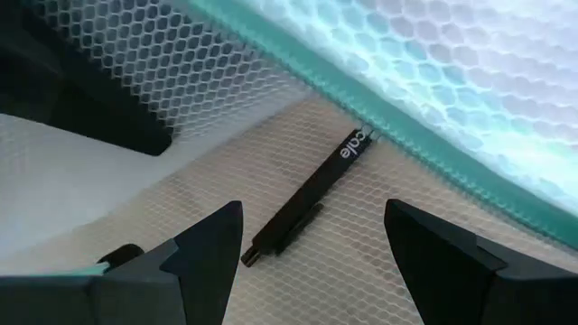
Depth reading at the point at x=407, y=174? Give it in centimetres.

About 12.7 cm from the camera.

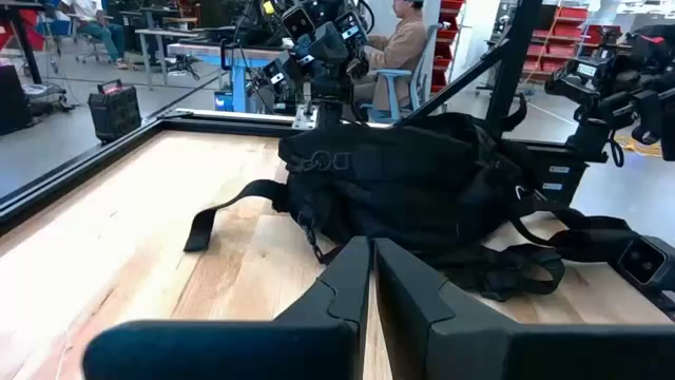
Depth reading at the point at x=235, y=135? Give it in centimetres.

About 73.8 cm from the camera.

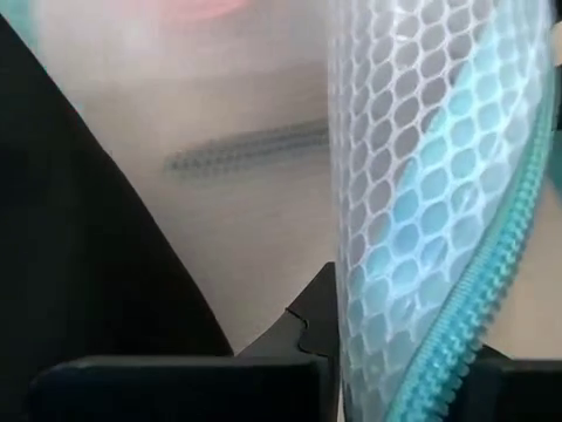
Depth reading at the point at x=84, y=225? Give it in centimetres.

About 10.1 cm from the camera.

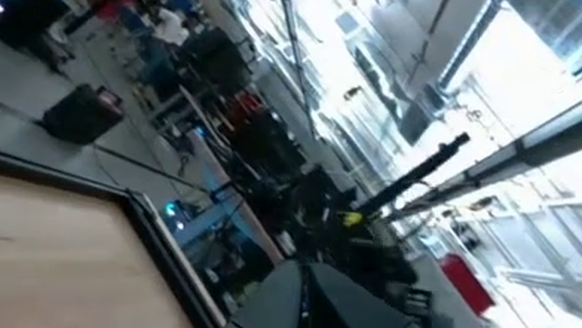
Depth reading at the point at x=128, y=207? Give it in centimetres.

About 82.4 cm from the camera.

